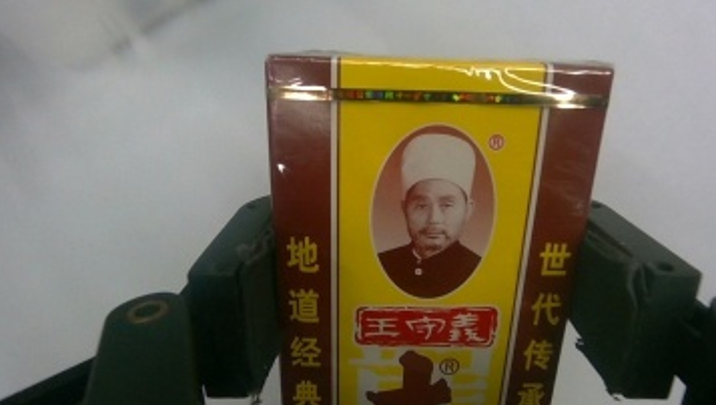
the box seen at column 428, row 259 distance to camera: 8.1 cm.
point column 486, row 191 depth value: 7.7 cm.
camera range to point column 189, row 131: 18.1 cm.
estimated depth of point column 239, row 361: 7.1 cm.
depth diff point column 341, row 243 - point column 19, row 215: -9.2 cm.
